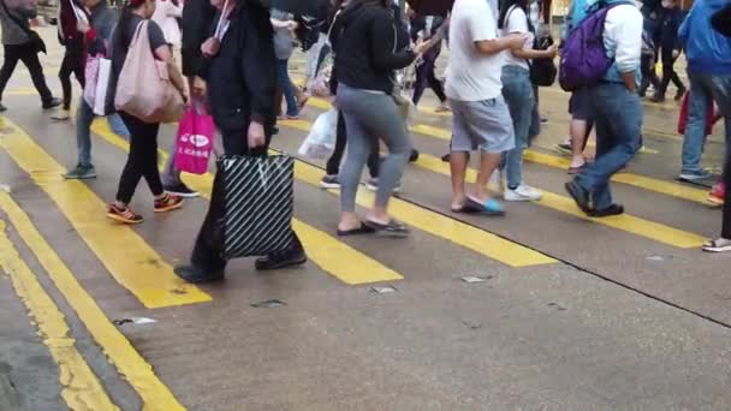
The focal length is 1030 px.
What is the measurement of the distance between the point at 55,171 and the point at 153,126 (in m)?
2.29

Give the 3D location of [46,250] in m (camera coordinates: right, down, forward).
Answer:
(-2.12, 0.30, 6.88)

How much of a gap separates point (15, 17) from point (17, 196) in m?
5.35

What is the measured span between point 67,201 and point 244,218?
9.66 feet

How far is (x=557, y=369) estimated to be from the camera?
4.82m

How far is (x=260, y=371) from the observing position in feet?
15.6

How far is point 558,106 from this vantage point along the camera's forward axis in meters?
14.9

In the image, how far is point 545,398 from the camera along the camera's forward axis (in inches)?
176

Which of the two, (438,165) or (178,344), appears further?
(438,165)

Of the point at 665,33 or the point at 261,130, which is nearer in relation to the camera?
the point at 261,130

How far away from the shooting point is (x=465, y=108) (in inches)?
298

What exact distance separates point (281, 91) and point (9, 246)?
19.4ft

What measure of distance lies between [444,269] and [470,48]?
179 cm

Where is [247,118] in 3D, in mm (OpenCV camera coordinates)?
(-714, -526, 6234)

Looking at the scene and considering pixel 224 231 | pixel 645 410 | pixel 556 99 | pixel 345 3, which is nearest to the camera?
pixel 645 410

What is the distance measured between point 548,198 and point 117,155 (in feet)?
14.3

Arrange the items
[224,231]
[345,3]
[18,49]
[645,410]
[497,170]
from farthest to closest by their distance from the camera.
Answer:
[18,49], [497,170], [345,3], [224,231], [645,410]

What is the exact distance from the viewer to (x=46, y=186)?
8.81 m

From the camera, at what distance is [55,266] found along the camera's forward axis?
6.50m

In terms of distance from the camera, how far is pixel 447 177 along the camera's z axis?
31.5 ft

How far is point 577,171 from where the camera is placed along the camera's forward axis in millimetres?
9680

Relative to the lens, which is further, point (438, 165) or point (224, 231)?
point (438, 165)

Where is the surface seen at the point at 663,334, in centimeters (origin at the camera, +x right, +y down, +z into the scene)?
(153, 66, 530)
